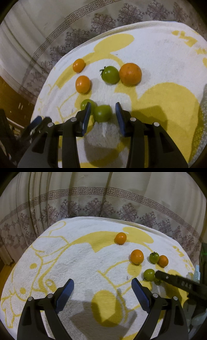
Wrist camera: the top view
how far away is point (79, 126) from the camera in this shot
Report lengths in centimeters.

Estimated at 7.2 centimeters.

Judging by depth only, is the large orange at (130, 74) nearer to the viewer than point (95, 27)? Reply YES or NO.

YES

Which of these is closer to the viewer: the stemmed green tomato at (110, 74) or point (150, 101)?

Point (150, 101) is nearer the lens.

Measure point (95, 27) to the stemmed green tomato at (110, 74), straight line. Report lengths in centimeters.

It comes to 34.3 centimeters.

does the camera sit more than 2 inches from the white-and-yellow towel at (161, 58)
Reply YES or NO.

YES

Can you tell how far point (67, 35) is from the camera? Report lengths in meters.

About 0.371 meters.

